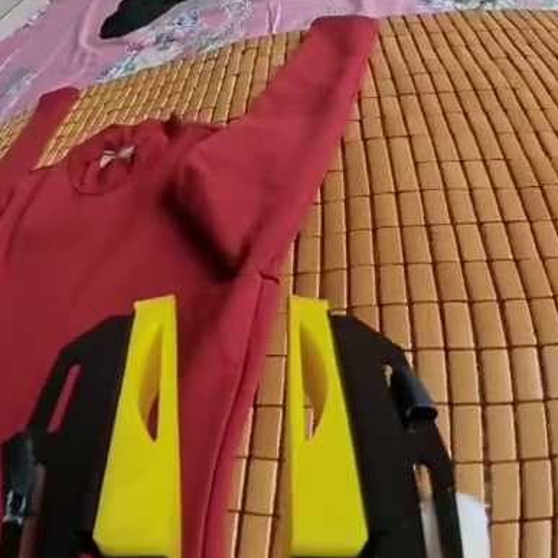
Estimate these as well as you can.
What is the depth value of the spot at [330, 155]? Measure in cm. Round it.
Maybe 44 cm.

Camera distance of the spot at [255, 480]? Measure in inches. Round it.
11 in.

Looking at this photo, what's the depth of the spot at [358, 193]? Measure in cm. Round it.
The camera is 41 cm from the spot at [358, 193].

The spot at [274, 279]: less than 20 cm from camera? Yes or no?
no

